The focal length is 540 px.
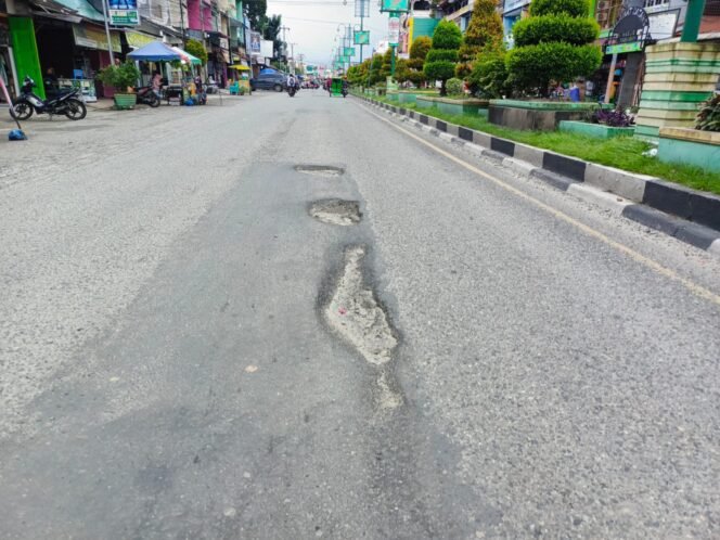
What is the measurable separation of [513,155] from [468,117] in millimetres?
5560

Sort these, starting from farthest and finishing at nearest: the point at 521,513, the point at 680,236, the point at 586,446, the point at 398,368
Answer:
the point at 680,236, the point at 398,368, the point at 586,446, the point at 521,513

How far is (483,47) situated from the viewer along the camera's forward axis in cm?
1764

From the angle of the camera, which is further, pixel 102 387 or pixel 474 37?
pixel 474 37

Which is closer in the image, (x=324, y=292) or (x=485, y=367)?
(x=485, y=367)

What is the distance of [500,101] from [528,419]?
11.1 meters

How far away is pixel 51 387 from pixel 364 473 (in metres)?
1.33

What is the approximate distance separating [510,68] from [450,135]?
1.91 meters

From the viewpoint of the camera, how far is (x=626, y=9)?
67.5 feet

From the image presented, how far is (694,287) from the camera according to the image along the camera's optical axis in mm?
3377

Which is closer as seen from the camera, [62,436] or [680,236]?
[62,436]

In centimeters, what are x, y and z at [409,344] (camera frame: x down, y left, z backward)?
(35, -24, -256)

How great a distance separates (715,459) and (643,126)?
698cm

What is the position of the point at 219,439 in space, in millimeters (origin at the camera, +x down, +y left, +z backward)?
(595, 492, -1878)

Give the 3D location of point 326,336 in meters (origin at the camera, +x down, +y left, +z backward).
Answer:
(0.33, 0.16, -2.61)

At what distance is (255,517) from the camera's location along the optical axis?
156 cm

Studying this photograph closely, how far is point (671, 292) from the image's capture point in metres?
3.29

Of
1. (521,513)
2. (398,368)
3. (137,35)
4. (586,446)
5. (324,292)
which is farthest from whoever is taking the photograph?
(137,35)

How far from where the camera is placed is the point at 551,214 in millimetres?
5215

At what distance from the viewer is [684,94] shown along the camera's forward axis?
690cm

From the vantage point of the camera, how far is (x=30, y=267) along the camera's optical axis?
3.45m

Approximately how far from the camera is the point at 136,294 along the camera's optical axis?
306cm

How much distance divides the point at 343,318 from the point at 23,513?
63.4 inches
